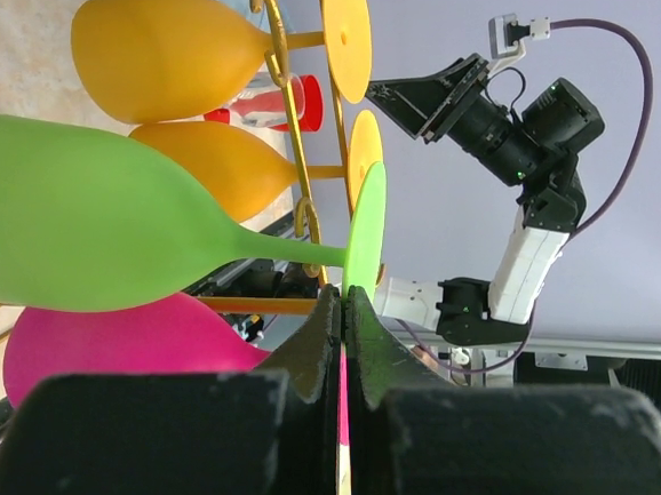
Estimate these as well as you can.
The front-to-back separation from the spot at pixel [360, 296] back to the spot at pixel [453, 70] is 0.30 m.
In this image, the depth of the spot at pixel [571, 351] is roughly 0.95 m.
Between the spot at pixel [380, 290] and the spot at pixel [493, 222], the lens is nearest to the spot at pixel [380, 290].
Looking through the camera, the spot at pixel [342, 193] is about 1.02 m away.
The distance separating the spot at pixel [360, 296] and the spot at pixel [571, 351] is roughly 0.99 m.
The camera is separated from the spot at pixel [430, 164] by 0.93 m.
